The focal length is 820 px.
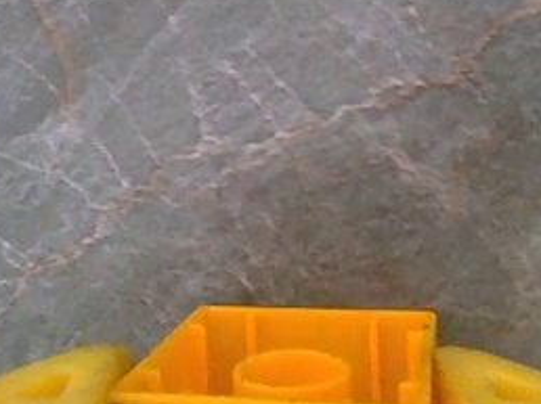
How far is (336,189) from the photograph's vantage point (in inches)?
4.23

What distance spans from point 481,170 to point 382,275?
1.9 cm

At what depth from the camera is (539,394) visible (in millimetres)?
82

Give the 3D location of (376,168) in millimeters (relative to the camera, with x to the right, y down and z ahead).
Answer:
(14, -4, 106)

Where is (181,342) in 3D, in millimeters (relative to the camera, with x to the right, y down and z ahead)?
(-10, 16, 100)

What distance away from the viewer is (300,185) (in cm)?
10.9

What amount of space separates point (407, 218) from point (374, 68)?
0.020 m

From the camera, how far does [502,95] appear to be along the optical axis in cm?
10.0

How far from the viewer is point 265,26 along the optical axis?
0.106 metres

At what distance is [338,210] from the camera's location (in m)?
0.108

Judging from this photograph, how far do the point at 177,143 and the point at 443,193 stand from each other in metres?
0.036

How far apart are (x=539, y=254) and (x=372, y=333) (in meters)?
0.023

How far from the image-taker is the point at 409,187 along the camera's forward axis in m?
0.105

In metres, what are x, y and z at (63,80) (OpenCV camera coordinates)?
(-0.029, -0.017, 0.115)

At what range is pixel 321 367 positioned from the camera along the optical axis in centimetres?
9.5

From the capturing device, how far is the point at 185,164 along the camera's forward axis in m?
0.112
